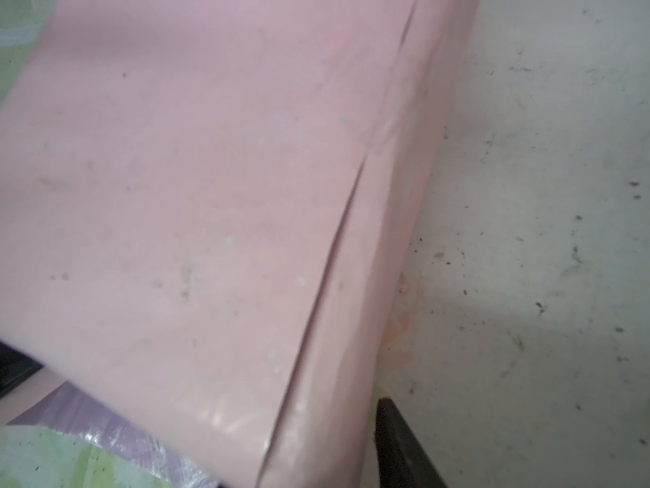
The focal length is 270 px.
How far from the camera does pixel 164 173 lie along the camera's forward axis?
0.068 metres

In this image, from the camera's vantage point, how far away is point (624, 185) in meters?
0.115

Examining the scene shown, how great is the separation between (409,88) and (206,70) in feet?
0.175

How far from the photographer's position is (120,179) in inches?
2.79

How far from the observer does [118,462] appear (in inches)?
5.32

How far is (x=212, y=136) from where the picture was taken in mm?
68

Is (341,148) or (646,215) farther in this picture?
(646,215)

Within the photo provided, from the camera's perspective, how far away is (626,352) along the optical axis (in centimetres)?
10.0

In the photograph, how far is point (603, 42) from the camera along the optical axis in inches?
5.25

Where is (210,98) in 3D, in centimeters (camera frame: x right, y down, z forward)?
(-2.9, -3.4, 7.2)

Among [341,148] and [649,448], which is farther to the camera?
[649,448]

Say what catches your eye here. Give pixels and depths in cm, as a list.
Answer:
- paper (179,190): 6.5 cm

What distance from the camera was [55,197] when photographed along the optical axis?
75mm

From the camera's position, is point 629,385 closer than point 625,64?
Yes

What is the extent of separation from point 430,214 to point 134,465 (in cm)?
18.7

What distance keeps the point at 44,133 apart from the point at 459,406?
16.9 cm

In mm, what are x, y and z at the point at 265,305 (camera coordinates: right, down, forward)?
(-11, 11, 51)

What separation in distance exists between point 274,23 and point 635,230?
153mm
